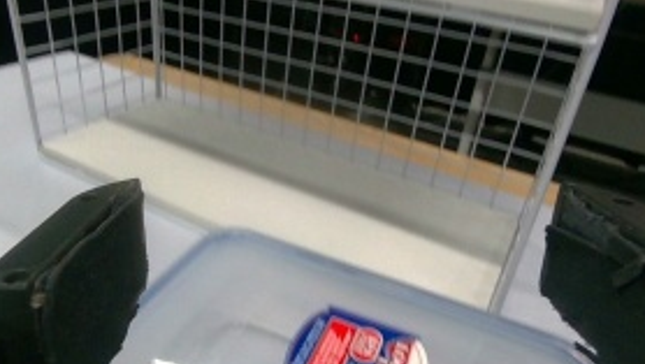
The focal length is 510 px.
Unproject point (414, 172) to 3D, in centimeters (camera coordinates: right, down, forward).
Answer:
(8.4, -0.9, 47.4)

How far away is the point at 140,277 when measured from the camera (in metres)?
0.090

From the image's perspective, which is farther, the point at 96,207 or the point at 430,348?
the point at 430,348

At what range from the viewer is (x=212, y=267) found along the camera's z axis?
241 millimetres

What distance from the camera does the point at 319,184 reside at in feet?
1.420

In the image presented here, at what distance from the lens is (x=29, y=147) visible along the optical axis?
0.454 m

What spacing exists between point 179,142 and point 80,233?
0.411 meters

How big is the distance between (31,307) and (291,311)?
0.169m

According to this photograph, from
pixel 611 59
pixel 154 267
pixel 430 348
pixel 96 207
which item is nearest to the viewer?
pixel 96 207

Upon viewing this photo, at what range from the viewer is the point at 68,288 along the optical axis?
6.6 centimetres

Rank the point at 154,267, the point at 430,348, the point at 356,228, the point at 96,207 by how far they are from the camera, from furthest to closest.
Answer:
the point at 356,228, the point at 154,267, the point at 430,348, the point at 96,207

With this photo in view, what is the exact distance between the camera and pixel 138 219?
0.088 meters

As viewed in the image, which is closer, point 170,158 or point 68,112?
point 170,158

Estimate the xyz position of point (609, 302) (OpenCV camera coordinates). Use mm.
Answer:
(45, 19, 82)

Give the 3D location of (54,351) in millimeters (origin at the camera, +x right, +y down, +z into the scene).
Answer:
(-35, 22, 63)

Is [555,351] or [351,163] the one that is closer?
[555,351]

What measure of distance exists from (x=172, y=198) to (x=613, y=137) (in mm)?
1583

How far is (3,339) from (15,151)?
45.3 cm

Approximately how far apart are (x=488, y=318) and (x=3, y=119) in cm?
49.7

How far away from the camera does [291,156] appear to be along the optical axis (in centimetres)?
47.0

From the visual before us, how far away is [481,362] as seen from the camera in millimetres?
207

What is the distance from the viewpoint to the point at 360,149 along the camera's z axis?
52.3 centimetres

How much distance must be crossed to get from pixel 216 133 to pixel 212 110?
2.45 inches
